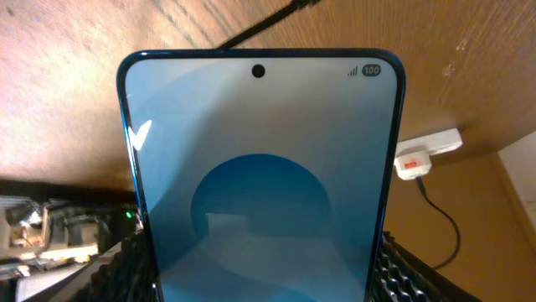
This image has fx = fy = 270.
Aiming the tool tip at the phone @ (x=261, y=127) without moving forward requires 0.1 centimetres left and 4.5 centimetres up.
